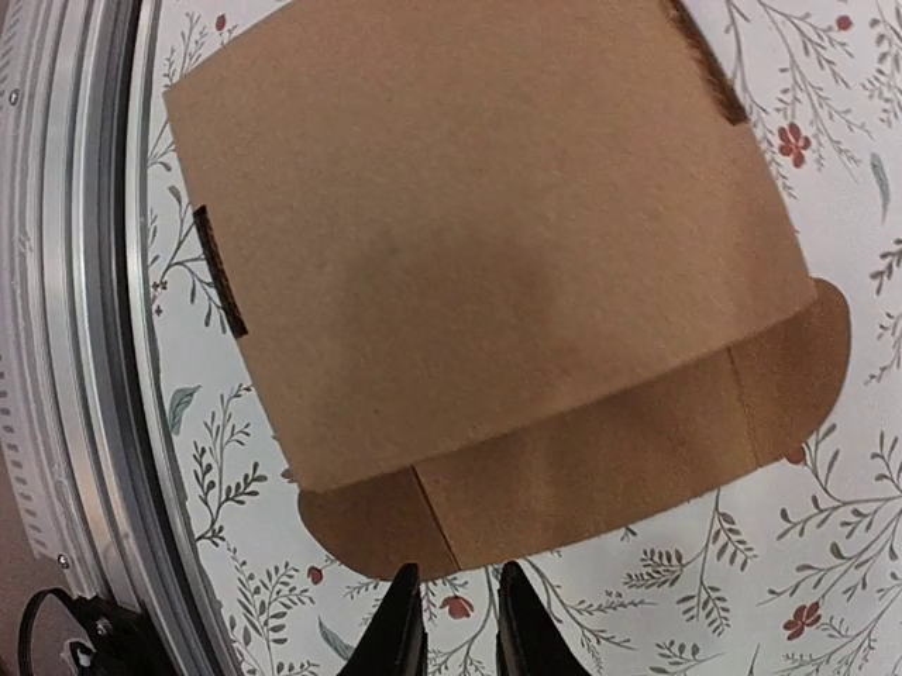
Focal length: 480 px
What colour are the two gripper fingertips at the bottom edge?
Black.

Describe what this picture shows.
A brown cardboard box with its flap sticking out lies on a white surface patterned with leafy sprigs and red flowers, next to a metal rail, with two dark gripper tips at the bottom.

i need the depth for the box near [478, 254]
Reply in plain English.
About 3.2 in.

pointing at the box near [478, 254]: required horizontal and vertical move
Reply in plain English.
Just 0.1 in right and 2.6 in up.

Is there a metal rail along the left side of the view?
Yes, there is.

